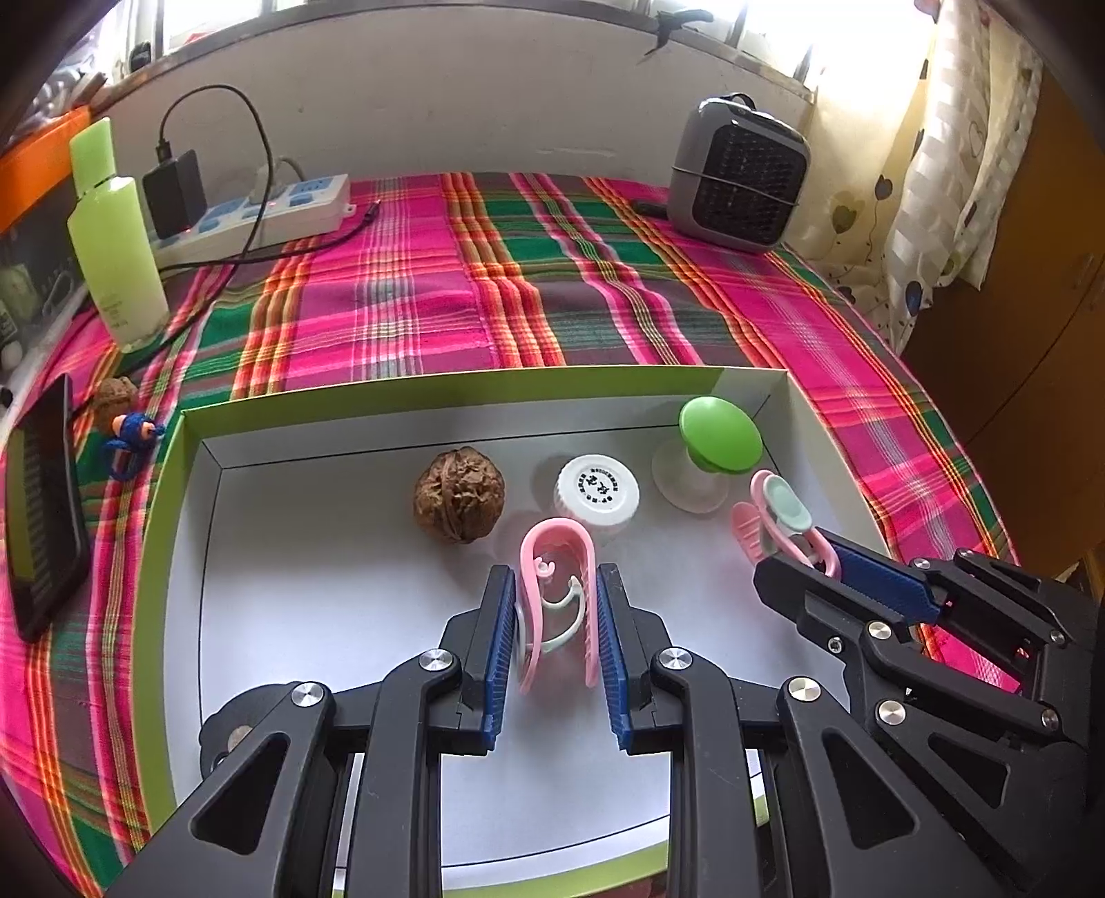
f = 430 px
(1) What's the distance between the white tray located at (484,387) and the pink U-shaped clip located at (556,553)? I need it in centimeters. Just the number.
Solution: 5.8
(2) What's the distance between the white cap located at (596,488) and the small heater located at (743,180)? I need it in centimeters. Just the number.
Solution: 30.5
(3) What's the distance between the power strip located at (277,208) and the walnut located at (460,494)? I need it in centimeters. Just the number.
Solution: 28.3
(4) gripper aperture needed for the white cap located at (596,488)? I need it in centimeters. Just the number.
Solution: 2.7
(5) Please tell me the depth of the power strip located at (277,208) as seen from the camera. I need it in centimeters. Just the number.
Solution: 21.9
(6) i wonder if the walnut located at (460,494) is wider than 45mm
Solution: no
